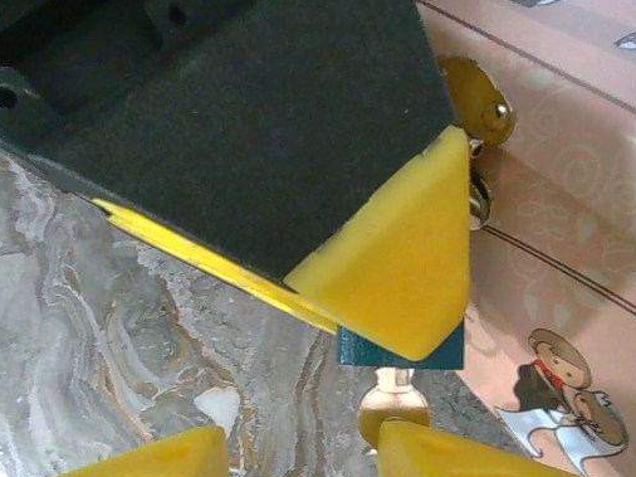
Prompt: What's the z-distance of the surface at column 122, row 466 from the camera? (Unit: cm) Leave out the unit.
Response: 7.2

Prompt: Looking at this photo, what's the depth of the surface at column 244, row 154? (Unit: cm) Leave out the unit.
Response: 6.2

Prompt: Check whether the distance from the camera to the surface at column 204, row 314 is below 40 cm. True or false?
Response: true

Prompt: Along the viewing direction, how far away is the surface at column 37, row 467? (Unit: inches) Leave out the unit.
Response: 7.6

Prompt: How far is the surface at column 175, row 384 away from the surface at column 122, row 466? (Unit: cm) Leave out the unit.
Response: 14.2

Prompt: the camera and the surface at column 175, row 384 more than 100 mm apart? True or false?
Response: true

